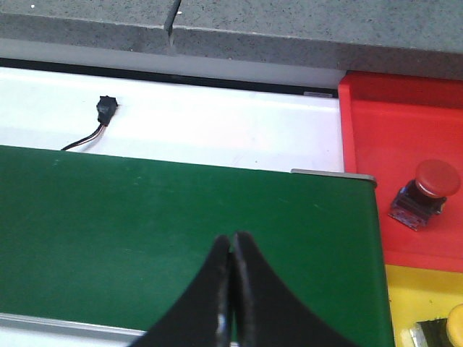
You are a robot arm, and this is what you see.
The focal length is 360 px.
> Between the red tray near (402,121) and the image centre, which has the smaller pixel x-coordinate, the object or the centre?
the centre
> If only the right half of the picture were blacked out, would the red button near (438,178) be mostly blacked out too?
yes
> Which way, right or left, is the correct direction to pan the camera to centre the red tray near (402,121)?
right
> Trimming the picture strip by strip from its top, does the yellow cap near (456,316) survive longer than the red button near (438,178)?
yes
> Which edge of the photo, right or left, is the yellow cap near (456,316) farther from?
left
